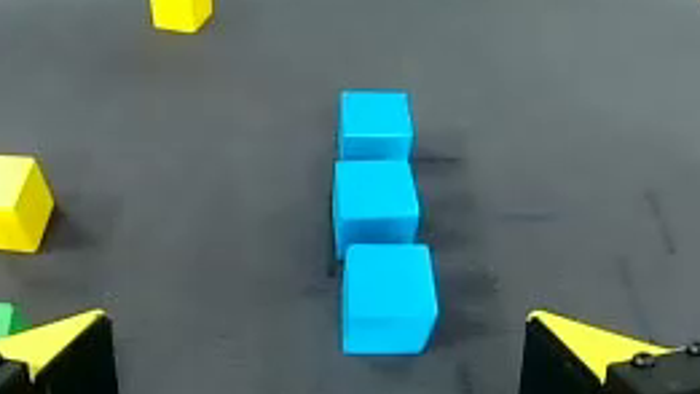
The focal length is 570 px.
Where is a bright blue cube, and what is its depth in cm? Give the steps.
Position in the image: (390, 309)
Opposite edges: (344, 300), (435, 300)
Size in the image = 435 - 344 = 91 px
Real size: about 3.0 cm
Depth = focal length * real size / size in the image = 570 * 3.0 / 91 = 18.8 cm
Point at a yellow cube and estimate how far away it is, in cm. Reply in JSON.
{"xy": [4, 202], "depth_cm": 19.9}
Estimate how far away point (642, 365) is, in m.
0.068
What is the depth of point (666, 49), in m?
0.372
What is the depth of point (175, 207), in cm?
24.4
